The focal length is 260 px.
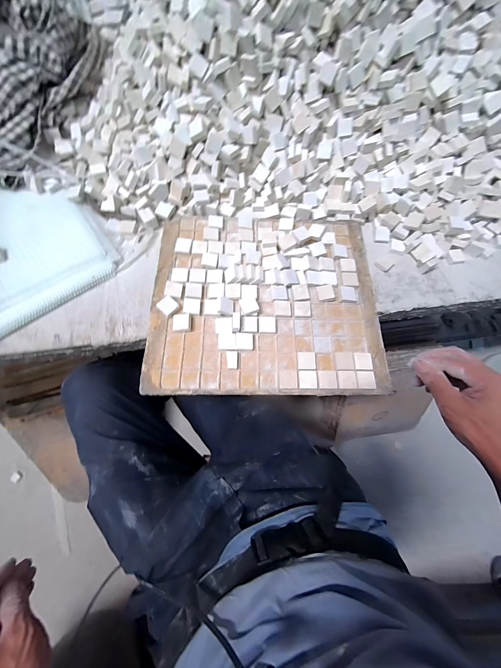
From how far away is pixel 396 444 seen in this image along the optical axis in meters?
0.957

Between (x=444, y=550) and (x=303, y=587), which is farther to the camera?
(x=444, y=550)

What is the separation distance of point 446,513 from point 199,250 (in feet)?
3.615

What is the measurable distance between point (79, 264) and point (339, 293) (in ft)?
1.377

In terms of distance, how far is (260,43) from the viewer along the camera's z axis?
41.2cm

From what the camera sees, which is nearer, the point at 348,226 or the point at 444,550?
the point at 348,226

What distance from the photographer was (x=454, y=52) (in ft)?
1.448

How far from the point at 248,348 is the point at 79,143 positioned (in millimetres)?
511

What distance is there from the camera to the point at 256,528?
0.328m

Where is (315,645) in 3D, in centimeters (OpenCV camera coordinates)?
(5.4, 26.2, 22.3)

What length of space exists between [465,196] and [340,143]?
9.68 inches

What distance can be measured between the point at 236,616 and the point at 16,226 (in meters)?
0.603

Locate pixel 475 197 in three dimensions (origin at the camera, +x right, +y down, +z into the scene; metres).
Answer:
(0.406, -0.246, 0.476)

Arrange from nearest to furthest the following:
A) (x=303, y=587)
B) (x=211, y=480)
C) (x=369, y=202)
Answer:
(x=303, y=587) < (x=211, y=480) < (x=369, y=202)

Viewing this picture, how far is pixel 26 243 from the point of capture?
424 mm

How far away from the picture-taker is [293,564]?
0.885 feet

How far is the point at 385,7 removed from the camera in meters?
0.416

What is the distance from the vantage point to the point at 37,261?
412 mm

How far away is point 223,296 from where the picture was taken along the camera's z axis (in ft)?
1.354

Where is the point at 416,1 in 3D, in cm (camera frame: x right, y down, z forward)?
(26.5, -53.2, 42.2)

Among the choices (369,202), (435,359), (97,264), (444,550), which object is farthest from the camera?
(444,550)

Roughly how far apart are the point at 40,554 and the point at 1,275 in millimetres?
854

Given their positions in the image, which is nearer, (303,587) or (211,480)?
(303,587)
